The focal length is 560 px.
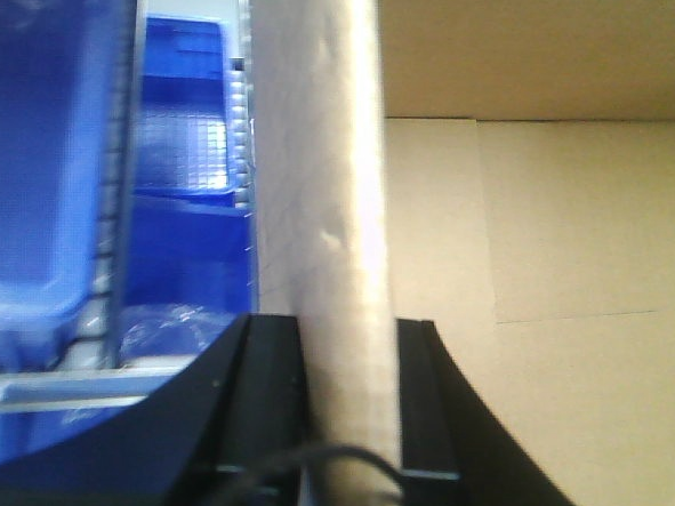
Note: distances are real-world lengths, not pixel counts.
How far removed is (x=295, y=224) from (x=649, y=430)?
31.5 centimetres

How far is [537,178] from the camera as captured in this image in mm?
358

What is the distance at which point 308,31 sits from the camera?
0.352 feet

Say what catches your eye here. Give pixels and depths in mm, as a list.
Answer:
- gripped wall [336,233]: 94 mm
- open box [567,326]: 345 mm

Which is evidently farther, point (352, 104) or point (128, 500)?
point (352, 104)

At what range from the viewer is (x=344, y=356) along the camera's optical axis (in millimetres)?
90

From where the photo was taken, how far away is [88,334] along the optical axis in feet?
1.426

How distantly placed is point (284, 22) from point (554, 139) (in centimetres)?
28.4

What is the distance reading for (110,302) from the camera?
1.461 ft

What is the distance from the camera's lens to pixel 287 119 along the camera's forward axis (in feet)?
0.422

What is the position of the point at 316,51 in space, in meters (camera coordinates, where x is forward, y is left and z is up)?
(0.104, 0.004, 0.038)

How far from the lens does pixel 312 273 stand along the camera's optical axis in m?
0.105

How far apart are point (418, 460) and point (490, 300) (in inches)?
10.74

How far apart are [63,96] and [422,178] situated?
0.391 metres

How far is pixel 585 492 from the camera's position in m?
0.324

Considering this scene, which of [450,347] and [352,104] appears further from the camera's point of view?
[450,347]

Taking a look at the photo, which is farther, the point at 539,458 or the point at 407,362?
the point at 539,458

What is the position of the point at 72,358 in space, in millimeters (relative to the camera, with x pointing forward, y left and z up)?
(429, 201, -80)
